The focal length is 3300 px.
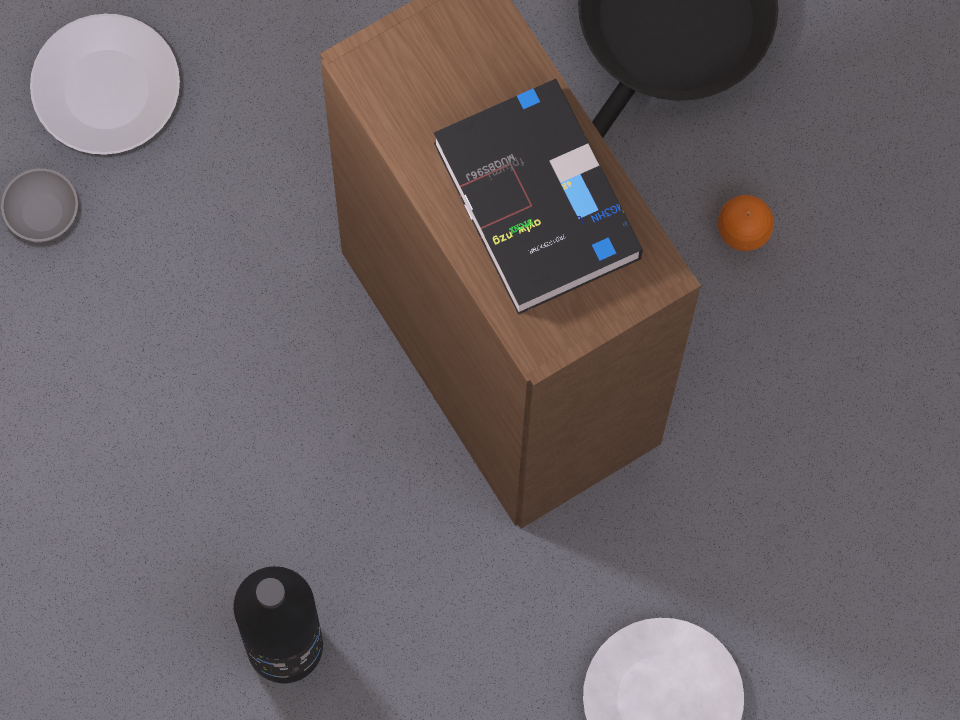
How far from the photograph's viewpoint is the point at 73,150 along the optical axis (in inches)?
155.06

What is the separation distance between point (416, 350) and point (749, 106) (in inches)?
20.69

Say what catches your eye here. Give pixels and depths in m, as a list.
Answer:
- plate (104, 84): 3.957 m
- bowl (39, 205): 3.916 m

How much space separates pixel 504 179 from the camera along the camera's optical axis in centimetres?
322.0

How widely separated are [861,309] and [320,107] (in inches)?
27.13

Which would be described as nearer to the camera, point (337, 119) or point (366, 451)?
point (337, 119)

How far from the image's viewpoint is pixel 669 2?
3.99 meters

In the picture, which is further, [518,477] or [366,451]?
[366,451]

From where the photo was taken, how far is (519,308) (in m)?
3.21

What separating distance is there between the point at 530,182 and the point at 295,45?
83.0cm

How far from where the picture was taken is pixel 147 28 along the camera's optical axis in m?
3.96

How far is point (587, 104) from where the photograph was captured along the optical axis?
3.96 meters

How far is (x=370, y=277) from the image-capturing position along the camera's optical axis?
3.80 meters

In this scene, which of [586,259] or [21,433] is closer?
[586,259]

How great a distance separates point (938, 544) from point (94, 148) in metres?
1.10

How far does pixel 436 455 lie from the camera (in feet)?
12.61

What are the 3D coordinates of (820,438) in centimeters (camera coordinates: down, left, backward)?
(9.2, -39.8, -385.1)

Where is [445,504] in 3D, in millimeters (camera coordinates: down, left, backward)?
(168, 40, -3827)
